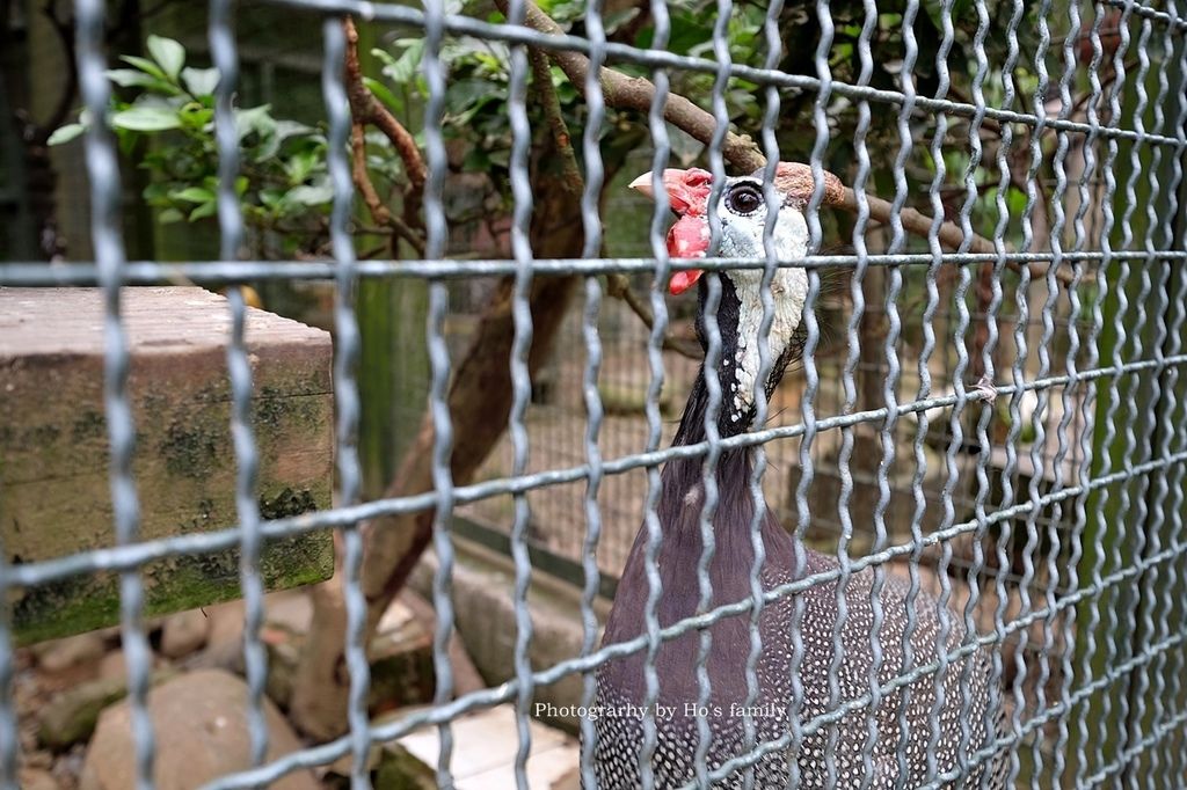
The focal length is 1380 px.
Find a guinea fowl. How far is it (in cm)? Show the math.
Pixel: (779, 565)
Edge pixels: (698, 172), (812, 784)
Size in the image = sqrt((812 - 698)**2 + (784 - 172)**2) = 623 px
Physical size ~ 32.0 cm
Depth = focal length * physical size / size in the image = 1380 * 32.0 / 623 = 70.9 cm
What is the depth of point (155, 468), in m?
0.498
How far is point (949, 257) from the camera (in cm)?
58.4
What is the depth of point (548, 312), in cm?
106.2
